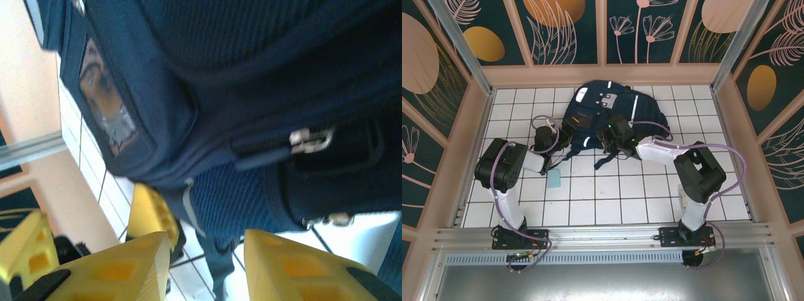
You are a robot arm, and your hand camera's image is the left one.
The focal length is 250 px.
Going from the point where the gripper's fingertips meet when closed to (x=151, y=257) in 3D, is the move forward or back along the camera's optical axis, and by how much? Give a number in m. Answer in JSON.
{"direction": "back", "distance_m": 0.023}

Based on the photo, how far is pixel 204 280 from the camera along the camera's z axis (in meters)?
0.305

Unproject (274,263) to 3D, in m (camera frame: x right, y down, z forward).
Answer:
(0.020, 0.030, 0.066)

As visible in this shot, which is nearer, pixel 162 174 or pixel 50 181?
pixel 162 174

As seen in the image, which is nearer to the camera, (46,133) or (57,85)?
(57,85)

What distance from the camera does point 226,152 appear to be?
11.8 cm

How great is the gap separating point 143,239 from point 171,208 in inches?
5.04

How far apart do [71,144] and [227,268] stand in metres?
0.491

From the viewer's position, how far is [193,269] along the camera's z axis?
31.7 cm

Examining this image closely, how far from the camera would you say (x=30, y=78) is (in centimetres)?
47.0

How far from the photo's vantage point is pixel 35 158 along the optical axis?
64.1 cm

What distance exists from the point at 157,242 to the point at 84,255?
214mm

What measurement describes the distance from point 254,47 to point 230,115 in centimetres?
3.4

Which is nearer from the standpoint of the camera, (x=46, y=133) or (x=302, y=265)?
(x=302, y=265)

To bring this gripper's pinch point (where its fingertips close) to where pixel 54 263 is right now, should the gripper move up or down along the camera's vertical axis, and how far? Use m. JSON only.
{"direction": "down", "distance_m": 0.032}

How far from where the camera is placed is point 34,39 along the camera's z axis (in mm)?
407

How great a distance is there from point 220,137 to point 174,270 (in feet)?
1.041

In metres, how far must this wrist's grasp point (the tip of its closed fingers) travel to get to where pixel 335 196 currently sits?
0.053

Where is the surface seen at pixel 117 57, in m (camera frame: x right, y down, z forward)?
(-0.046, -0.052, 0.135)

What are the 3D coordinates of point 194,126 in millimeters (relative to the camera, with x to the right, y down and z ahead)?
(-3, -14, 134)

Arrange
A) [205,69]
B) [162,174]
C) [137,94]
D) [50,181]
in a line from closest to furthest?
[205,69] < [137,94] < [162,174] < [50,181]

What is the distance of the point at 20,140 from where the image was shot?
61.3cm

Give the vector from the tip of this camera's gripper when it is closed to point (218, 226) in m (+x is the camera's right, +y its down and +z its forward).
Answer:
(0.008, 0.008, 0.051)

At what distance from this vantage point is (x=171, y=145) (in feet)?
0.463

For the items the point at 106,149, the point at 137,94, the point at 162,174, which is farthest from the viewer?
the point at 106,149

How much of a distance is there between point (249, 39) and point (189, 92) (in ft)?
0.164

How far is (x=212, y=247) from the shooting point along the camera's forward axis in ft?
0.703
